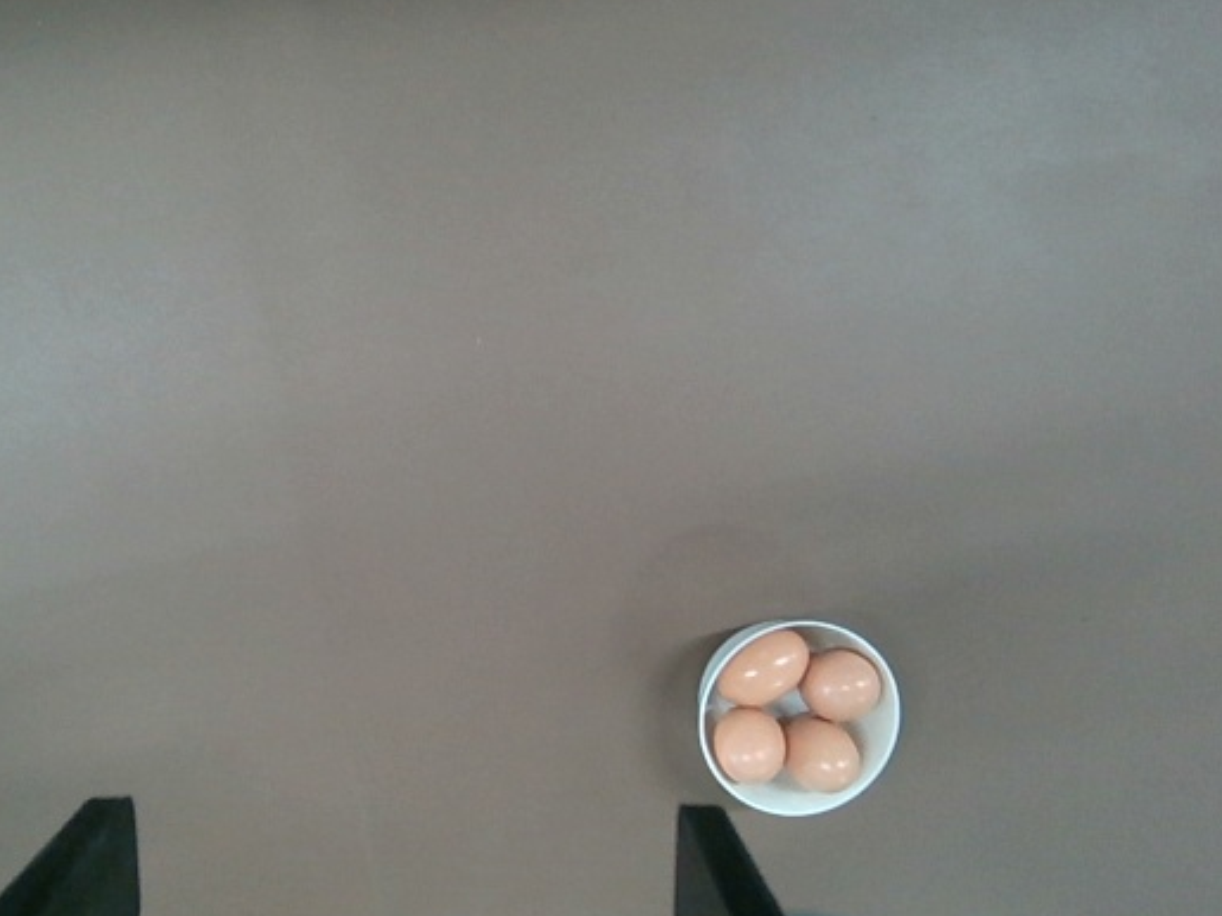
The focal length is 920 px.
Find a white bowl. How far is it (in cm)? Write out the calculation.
Pixel: (779, 796)
Endpoints: (698, 717), (900, 717)
Size in the image = 900 - 698 = 202 px
Real size ~ 11.7 cm
Distance from the camera = focal length * real size / size in the image = 920 * 11.7 / 202 = 53.3 cm
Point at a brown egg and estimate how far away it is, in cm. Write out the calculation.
Pixel: (841, 687)
Endpoints: (800, 685), (881, 685)
Size in the image = 881 - 800 = 81 px
Real size ~ 4.5 cm
Distance from the camera = focal length * real size / size in the image = 920 * 4.5 / 81 = 51.1 cm
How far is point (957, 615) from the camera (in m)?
0.58
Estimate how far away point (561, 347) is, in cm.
55.2
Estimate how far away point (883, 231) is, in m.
0.55
